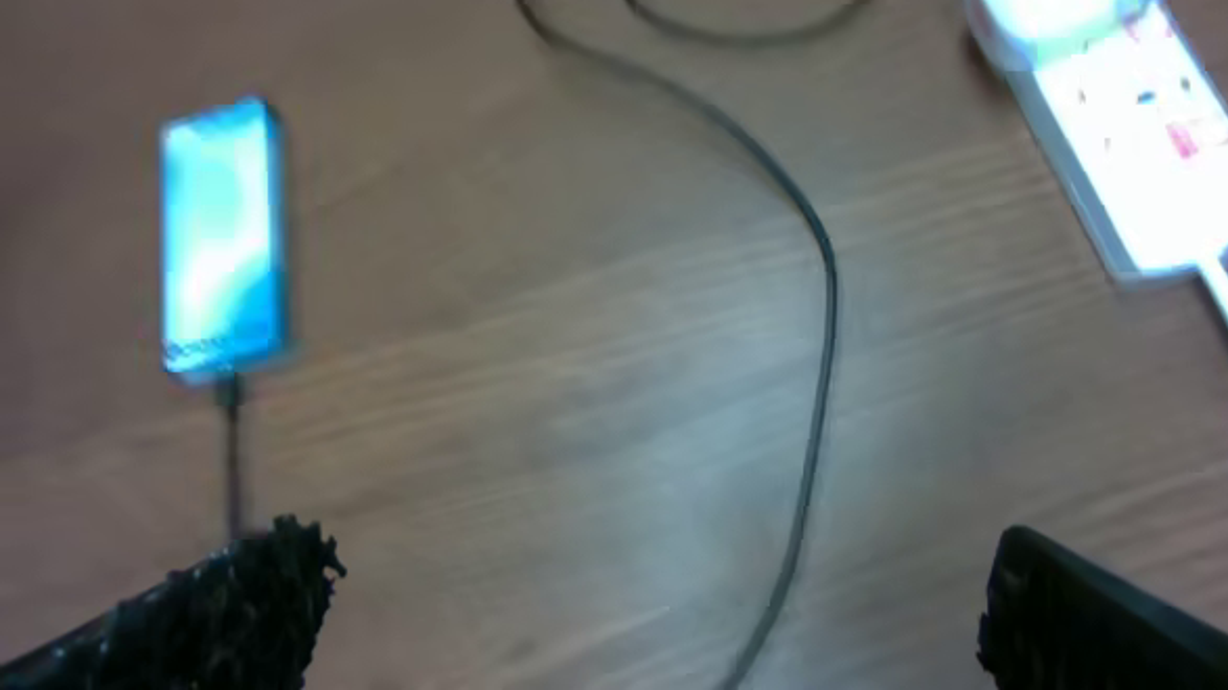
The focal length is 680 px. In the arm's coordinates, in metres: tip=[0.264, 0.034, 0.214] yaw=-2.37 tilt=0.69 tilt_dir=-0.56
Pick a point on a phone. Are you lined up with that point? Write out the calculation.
Phone: at (224, 316)
Where the gripper would land if lowered straight down: (761, 503)
Error right in the picture ≈ -0.293 m
Error up in the picture ≈ 0.096 m
Picture right, in the arm's axes = (cos(yaw), sin(yaw)) = (cos(-2.37), sin(-2.37)) = (-0.717, -0.697)
Picture up, in the arm's axes = (-sin(yaw), cos(yaw)) = (0.697, -0.717)
Move = error right × picture right + error up × picture up = -0.293 × (-0.717, -0.697) + 0.096 × (0.697, -0.717) = (0.277, 0.135) m
Goal = tip + move = (0.264, 0.034) + (0.277, 0.135) = (0.541, 0.169) m
Length of the move = √(0.277² + 0.135²) = 0.308 m
Lined up (within 0.02 m)? 0.308 ≥ 0.02, so no
